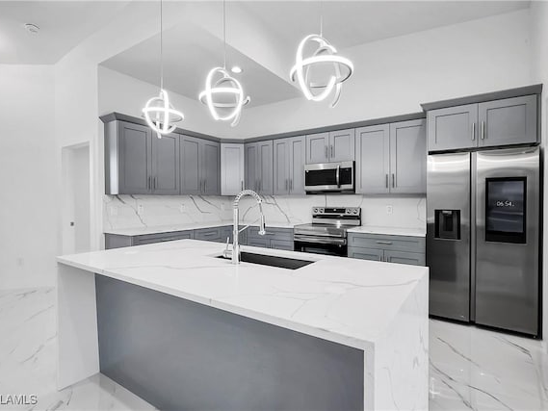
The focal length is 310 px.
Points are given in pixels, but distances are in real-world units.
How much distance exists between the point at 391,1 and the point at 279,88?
5.60 feet

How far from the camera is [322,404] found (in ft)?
4.20

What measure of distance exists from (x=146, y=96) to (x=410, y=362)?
14.1ft

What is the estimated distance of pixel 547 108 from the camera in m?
2.53

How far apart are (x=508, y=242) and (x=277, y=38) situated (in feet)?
11.4

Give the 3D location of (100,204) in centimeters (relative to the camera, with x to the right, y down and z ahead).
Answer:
(-209, -1, 376)

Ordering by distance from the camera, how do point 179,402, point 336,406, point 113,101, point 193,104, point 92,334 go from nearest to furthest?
point 336,406, point 179,402, point 92,334, point 113,101, point 193,104

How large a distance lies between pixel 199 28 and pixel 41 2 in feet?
5.52

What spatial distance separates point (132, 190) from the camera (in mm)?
3746

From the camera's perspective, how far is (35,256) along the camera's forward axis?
4468 mm

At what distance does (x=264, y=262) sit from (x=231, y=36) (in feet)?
8.04

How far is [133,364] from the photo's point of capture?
2047 millimetres

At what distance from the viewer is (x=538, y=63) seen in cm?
289

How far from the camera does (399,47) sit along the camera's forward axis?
3969 millimetres

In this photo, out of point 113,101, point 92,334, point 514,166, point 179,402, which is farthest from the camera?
point 113,101

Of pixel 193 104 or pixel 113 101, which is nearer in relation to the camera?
pixel 113 101

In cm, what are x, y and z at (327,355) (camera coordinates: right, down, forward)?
(22, 61, 126)

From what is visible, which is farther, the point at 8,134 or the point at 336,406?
the point at 8,134

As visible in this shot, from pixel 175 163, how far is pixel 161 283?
10.1 feet

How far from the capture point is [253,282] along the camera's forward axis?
1484 mm

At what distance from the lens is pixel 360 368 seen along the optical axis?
1178mm

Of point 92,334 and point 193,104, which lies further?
point 193,104

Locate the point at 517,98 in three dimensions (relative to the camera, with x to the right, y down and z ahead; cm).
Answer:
(222, -98, 279)
